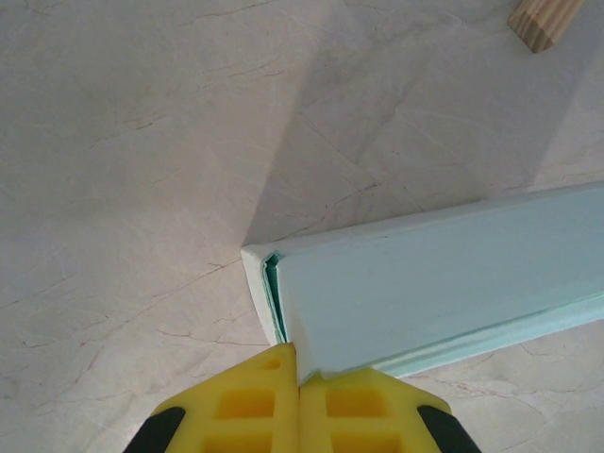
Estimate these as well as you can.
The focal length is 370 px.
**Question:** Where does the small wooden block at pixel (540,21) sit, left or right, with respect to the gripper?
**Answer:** right

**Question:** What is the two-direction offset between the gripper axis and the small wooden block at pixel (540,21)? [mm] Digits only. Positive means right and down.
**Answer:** [145, -87]

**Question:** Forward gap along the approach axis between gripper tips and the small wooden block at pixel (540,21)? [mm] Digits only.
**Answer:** 182

